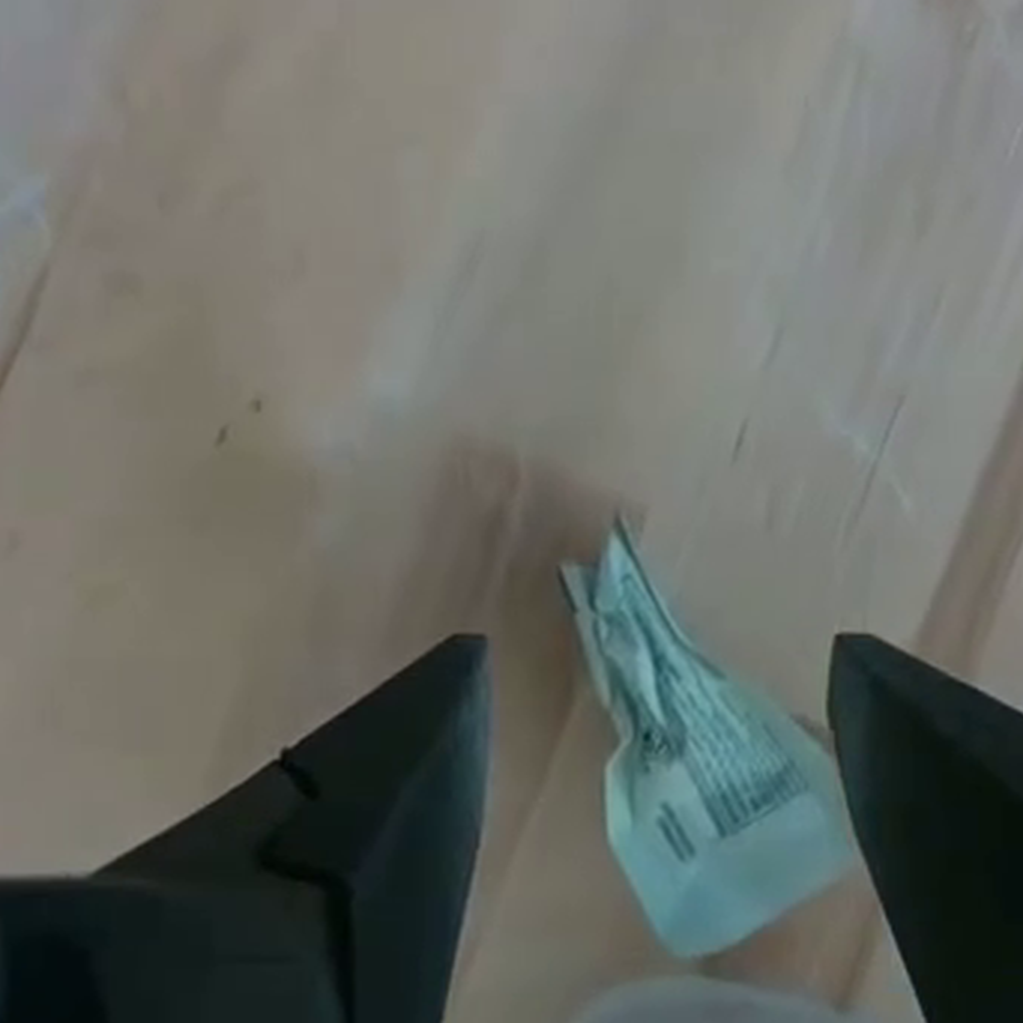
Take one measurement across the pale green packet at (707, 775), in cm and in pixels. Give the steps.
Actual size: about 5.8 cm
Endpoints: (600, 560), (778, 916)
Size in the image = sqrt((778 - 600)^2 + (916 - 560)^2) = 398 px
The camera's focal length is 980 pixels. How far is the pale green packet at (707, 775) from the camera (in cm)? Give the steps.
Distance from the camera = focal length * actual size / size in the image = 980 * 5.8 / 398 = 14.3 cm
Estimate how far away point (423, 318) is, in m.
0.134
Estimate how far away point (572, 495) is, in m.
0.136
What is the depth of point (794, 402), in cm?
13.9
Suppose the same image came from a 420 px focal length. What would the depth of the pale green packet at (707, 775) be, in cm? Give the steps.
Distance from the camera = focal length * actual size / size in the image = 420 * 5.8 / 398 = 6.1 cm
